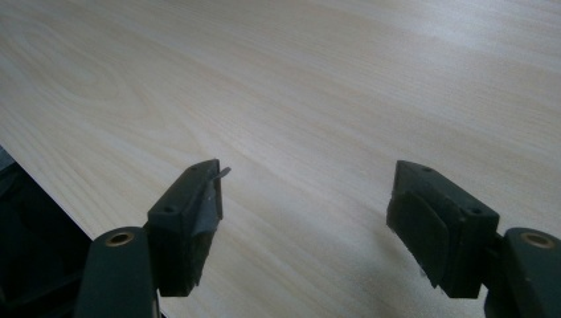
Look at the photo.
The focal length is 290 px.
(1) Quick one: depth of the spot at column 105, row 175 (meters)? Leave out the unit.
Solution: 0.153
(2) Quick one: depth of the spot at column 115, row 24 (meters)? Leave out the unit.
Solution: 0.215
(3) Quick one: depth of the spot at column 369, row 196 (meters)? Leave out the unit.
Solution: 0.127
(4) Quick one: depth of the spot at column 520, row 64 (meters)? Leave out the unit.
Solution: 0.148
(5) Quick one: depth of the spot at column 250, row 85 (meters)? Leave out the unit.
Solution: 0.167
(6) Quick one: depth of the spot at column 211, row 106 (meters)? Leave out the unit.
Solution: 0.164
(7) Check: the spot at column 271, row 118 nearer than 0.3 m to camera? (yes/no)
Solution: yes
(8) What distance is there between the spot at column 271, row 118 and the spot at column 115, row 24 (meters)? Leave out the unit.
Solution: 0.156
